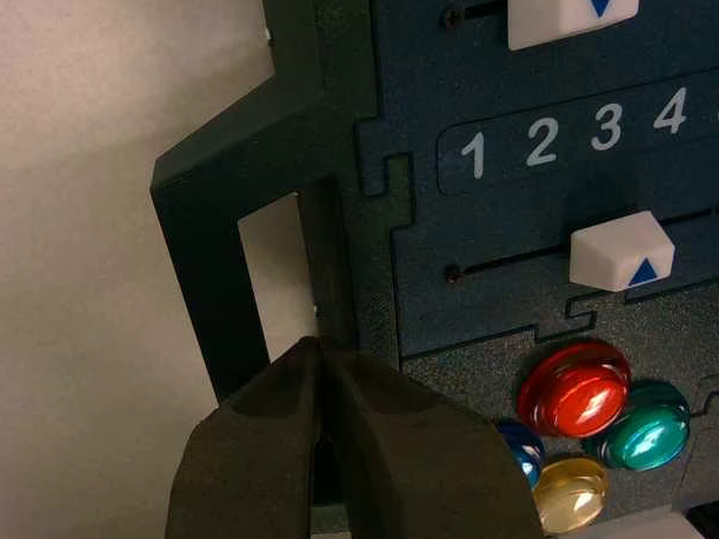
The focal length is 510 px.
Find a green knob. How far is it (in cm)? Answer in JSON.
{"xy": [644, 439], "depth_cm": 14.9}
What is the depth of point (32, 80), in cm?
16.8
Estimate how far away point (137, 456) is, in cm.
25.2
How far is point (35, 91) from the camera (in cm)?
17.0
